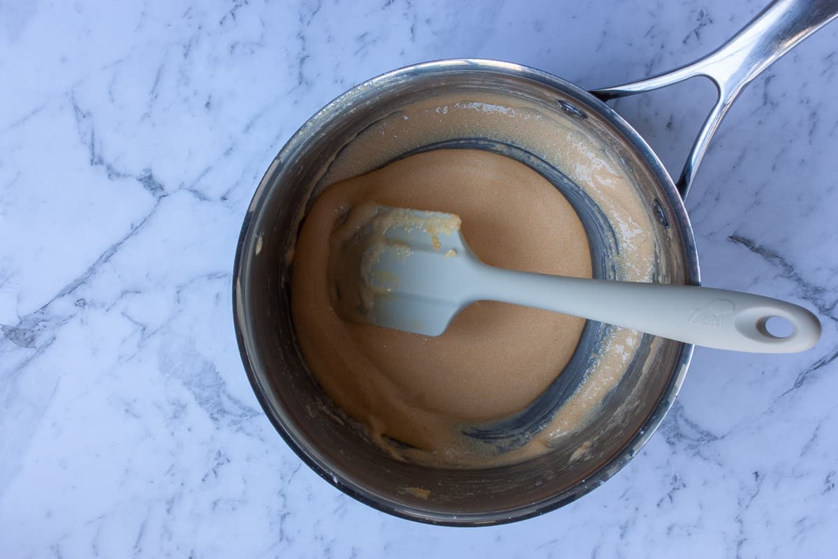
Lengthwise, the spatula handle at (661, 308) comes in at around 11.8 cm.
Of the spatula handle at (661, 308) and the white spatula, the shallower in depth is the spatula handle.
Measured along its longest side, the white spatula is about 19.5 cm.
